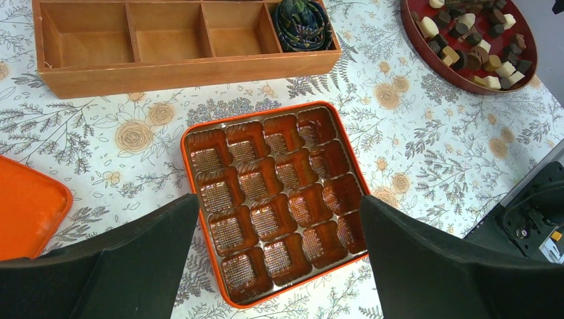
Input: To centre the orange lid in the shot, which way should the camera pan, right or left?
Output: left
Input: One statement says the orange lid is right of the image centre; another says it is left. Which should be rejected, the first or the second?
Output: the first
